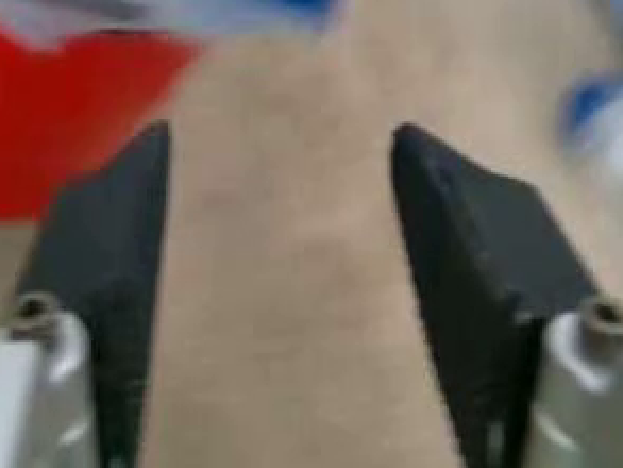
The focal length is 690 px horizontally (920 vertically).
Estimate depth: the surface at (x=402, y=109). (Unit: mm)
756 millimetres.
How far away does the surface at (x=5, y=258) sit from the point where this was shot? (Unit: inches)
Somewhere near 17.2 inches.
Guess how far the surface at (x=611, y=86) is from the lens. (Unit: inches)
Looks like 36.8 inches.
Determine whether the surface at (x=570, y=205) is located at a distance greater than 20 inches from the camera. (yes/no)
Yes
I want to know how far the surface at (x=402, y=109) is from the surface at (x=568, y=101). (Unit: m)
Just about 0.318 metres.
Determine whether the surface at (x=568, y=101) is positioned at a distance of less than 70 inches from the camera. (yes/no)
Yes
